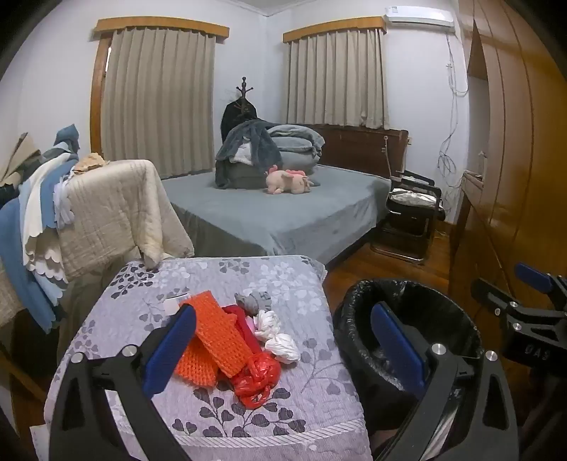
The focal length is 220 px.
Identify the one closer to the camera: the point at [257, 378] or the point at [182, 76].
The point at [257, 378], I think.
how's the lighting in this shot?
bright and fairly even
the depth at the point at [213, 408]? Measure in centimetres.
23.7 centimetres.
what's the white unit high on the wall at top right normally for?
cooling the room's air
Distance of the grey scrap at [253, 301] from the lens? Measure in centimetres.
About 40.0 centimetres from the camera.
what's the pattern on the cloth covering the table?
It has a dark leaf and vine print on a pale background.
